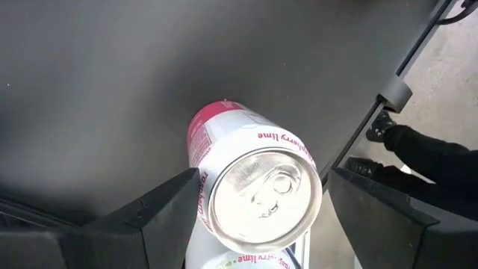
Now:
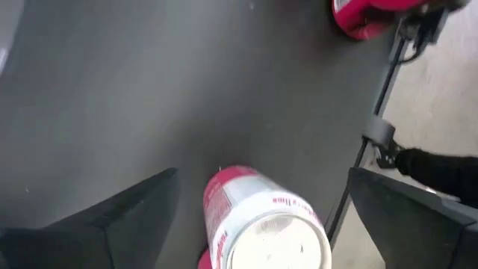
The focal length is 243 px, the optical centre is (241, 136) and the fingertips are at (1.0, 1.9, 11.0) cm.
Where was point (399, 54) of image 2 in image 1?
[443, 12]
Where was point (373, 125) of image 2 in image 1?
[392, 86]
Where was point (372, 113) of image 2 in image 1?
[393, 73]
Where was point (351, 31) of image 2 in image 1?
out of view
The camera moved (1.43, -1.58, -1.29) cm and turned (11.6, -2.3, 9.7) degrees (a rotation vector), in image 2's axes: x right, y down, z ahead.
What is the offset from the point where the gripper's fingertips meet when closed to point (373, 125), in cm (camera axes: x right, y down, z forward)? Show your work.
In image 1: (392, 86)
Lens distortion: small
With the camera's turn undone = (392, 86) rotated by (-11.6, 2.3, -9.7) degrees = (394, 110)
Shift in x = 394 - 373 = 21 px
Pixels from centre = 394 - 241 = 153 px
Depth = (focal length * move right - pixels from centre * move ahead) / shift = (243 * 1.43 - 153 * (-1.29)) / 21 = (347.49 - (-197.37)) / 21 = 544.86 / 21 = 25.9 cm
Right of the camera: about 14.3 cm
Down from the camera: about -1.2 cm
Offset = (right, down, depth) - fingertips = (14.3, -1.2, 25.9) - (1.0, 1.9, 11.0) = (13.3, -3.1, 14.9) cm
Between the fingers? no
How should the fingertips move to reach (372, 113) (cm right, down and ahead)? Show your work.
In image 1: (393, 73)
Lens distortion: small
With the camera's turn undone = (393, 73) rotated by (-11.6, 2.3, -9.7) degrees = (392, 98)
Shift in x = 392 - 372 = 20 px
Pixels from centre = 392 - 241 = 151 px
Depth = (focal length * move right - pixels from centre * move ahead) / shift = (243 * 1.43 - 151 * (-1.29)) / 20 = (347.49 - (-194.79)) / 20 = 542.28 / 20 = 27.1 cm
Right of the camera: about 14.8 cm
Down from the camera: about -2.6 cm
Offset = (right, down, depth) - fingertips = (14.8, -2.6, 27.1) - (1.0, 1.9, 11.0) = (13.8, -4.5, 16.1) cm
Between the fingers? no
